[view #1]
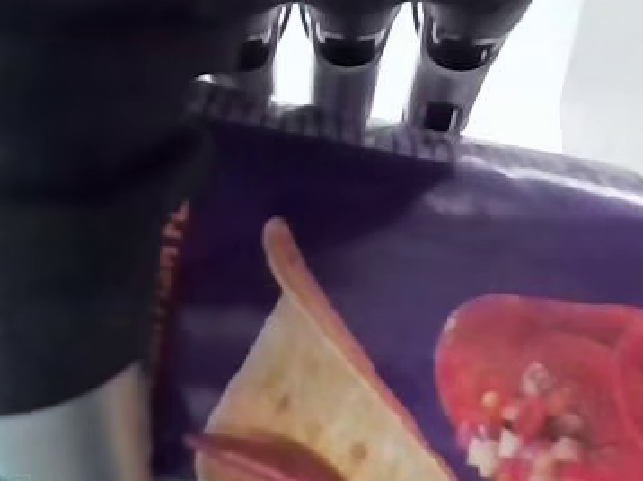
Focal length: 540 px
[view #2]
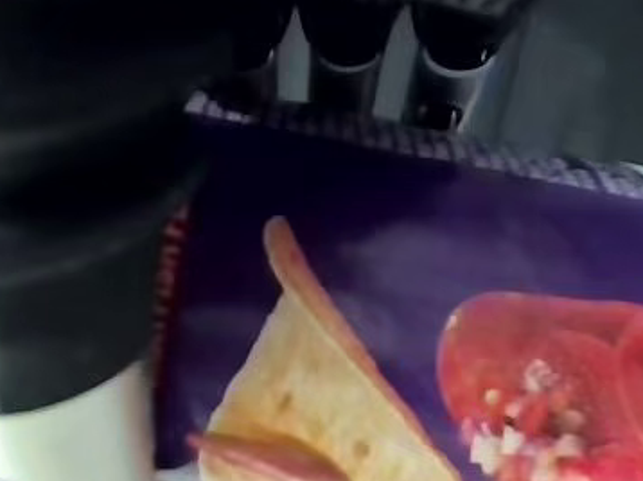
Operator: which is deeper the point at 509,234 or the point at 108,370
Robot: The point at 509,234
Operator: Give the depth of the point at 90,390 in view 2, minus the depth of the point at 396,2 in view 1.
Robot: -20 millimeters
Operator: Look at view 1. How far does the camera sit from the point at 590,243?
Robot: 93 millimeters
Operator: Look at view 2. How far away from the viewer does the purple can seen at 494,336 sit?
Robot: 92 millimeters
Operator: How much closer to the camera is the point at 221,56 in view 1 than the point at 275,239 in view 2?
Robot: 25 millimeters
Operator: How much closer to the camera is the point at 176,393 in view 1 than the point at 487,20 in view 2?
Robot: 21 millimeters
